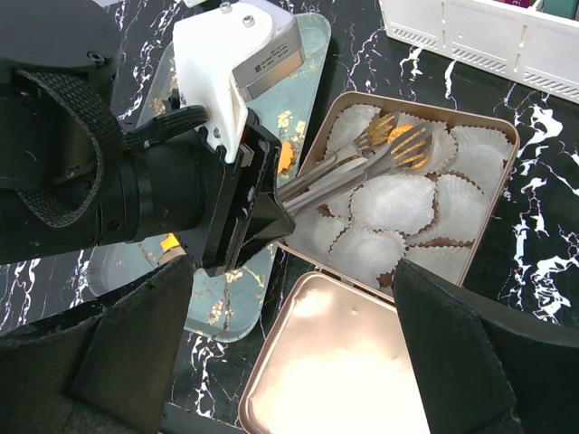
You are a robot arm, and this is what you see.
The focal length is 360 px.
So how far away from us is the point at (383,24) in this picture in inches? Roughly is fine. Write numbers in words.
Eighteen inches.
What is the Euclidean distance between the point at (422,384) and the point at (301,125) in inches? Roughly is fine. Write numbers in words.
Fifteen inches.
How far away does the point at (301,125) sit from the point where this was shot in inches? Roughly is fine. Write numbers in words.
Eighteen inches.
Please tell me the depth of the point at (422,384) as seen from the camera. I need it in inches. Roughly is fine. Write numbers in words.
Five inches.
